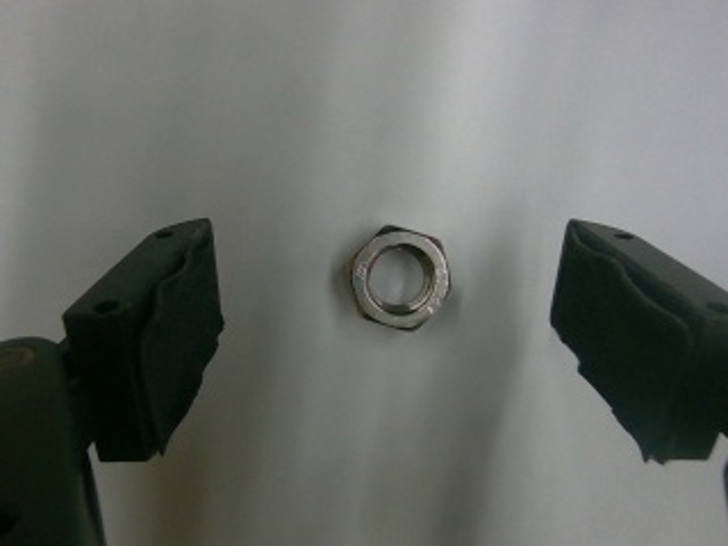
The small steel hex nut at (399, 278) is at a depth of 11.9 cm.
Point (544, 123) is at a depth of 12.0 cm.
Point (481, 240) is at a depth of 12.0 cm.
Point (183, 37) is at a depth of 11.7 cm.
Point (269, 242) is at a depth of 11.9 cm.
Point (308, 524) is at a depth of 12.1 cm.
